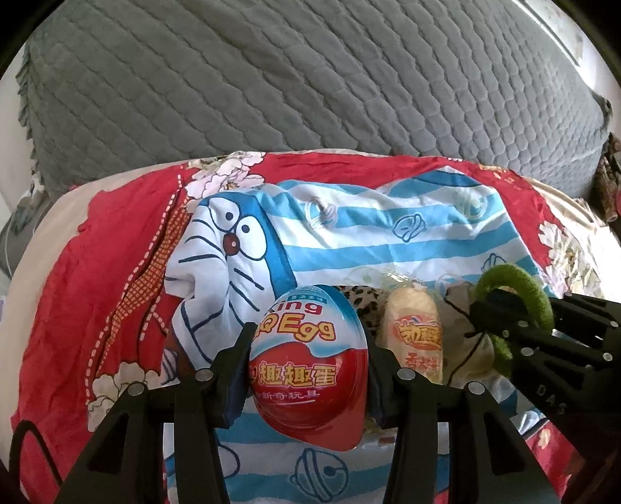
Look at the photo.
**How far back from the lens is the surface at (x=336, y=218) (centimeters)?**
about 21 cm

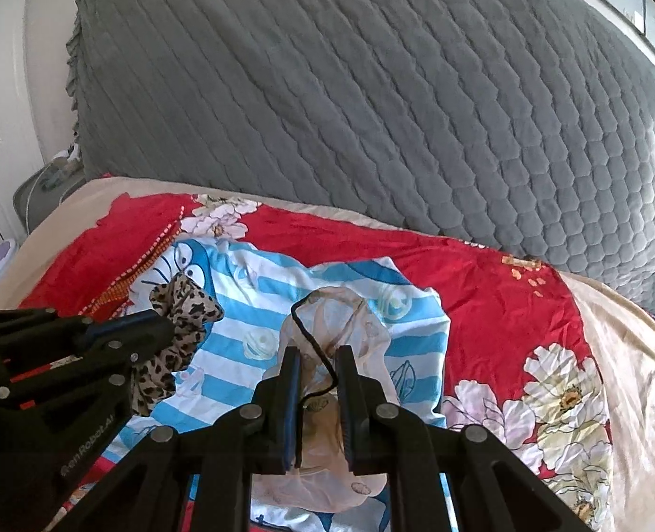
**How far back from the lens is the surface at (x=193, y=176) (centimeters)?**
about 50 cm

